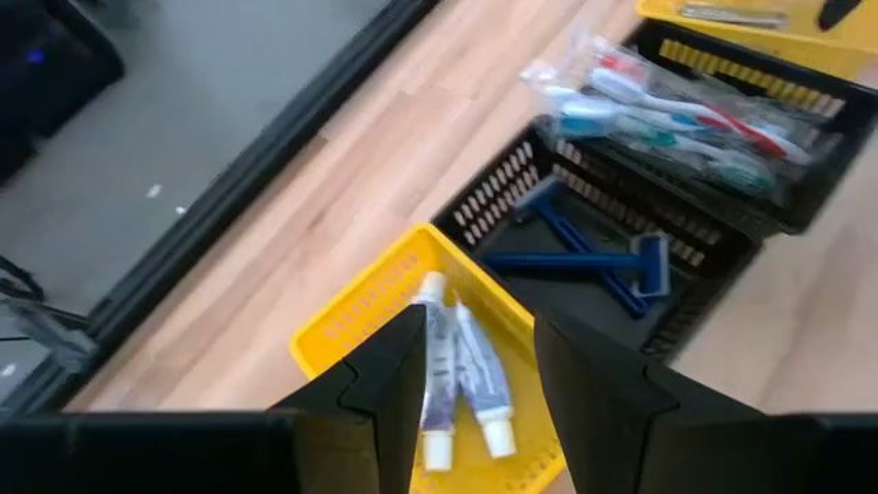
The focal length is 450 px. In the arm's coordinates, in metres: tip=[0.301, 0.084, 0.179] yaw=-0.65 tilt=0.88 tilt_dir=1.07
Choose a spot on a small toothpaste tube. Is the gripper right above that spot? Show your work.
Small toothpaste tube: at (480, 372)
Going straight down, the gripper lands at: (514, 428)
Offset right in the image ≈ -0.016 m
Offset up in the image ≈ 0.028 m
Image right, in the arm's axes = (cos(yaw), sin(yaw)) = (cos(-0.65), sin(-0.65)) = (0.796, -0.605)
Image up, in the arm's axes = (-sin(yaw), cos(yaw)) = (0.605, 0.796)
Move = offset right × image right + offset up × image up = -0.016 × (0.796, -0.605) + 0.028 × (0.605, 0.796) = (0.004, 0.032) m
Goal = tip + move = (0.301, 0.084) + (0.004, 0.032) = (0.305, 0.116) m
Distance to move = √(0.004² + 0.032²) = 0.032 m
Lined up (within 0.02 m)? 0.032 ≥ 0.02, so no
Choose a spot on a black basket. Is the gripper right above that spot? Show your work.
Black basket: at (618, 206)
Going straight down, the gripper lands at: (514, 428)
Offset right in the image ≈ 0.081 m
Offset up in the image ≈ 0.137 m
Image right, in the arm's axes = (cos(yaw), sin(yaw)) = (cos(-0.65), sin(-0.65)) = (0.796, -0.605)
Image up, in the arm's axes = (-sin(yaw), cos(yaw)) = (0.605, 0.796)
Move = offset right × image right + offset up × image up = 0.081 × (0.796, -0.605) + 0.137 × (0.605, 0.796) = (0.147, 0.060) m
Goal = tip + move = (0.301, 0.084) + (0.147, 0.060) = (0.448, 0.144) m
Distance to move = √(0.147² + 0.060²) = 0.159 m
Lined up (within 0.02 m)? 0.159 ≥ 0.02, so no
